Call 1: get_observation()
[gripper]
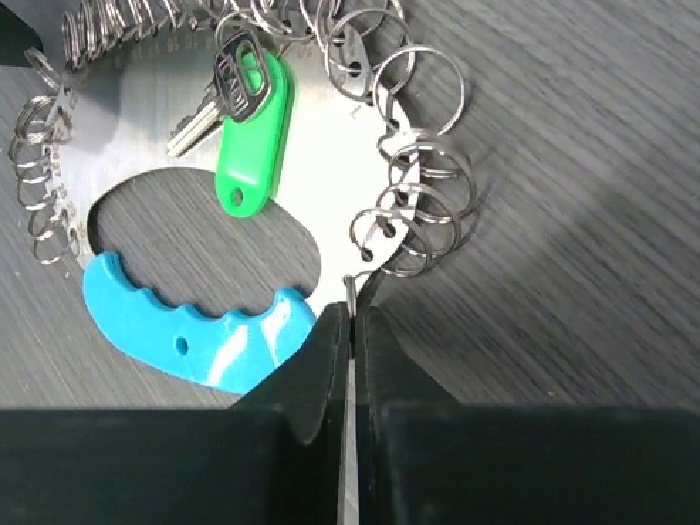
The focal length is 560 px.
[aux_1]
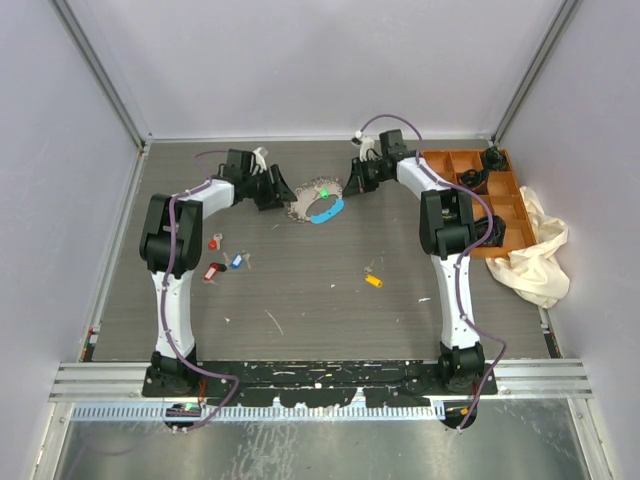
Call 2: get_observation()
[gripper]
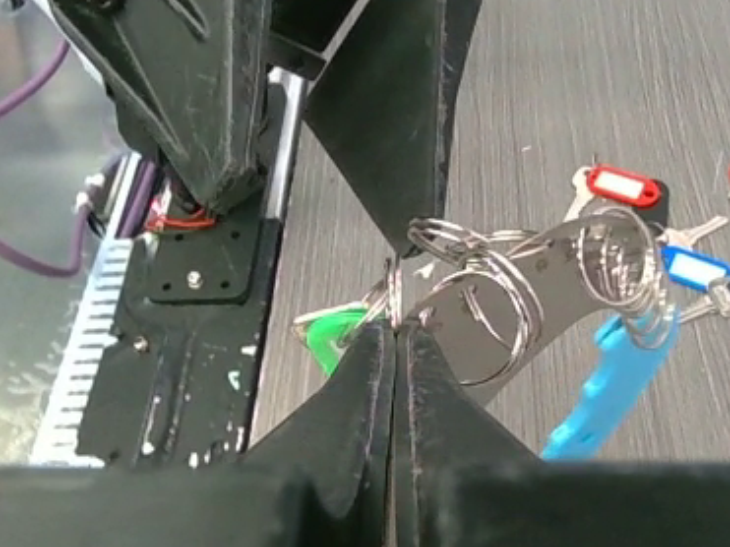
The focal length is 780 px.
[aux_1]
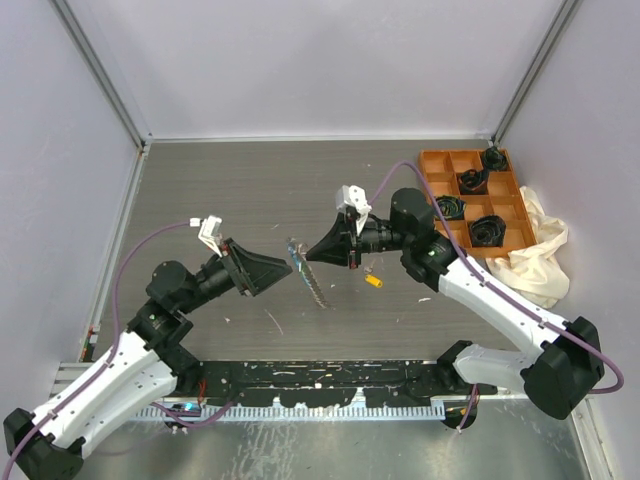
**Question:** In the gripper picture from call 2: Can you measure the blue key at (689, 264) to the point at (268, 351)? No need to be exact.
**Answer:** 10in

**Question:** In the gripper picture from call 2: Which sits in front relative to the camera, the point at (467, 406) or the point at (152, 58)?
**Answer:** the point at (467, 406)

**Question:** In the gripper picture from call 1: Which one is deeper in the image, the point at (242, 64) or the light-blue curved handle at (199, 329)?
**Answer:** the light-blue curved handle at (199, 329)

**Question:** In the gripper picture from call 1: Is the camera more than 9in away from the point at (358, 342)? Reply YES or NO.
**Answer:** NO

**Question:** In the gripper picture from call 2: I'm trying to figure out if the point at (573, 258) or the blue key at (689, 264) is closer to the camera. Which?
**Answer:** the point at (573, 258)

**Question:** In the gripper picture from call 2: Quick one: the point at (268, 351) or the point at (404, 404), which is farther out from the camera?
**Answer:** the point at (268, 351)

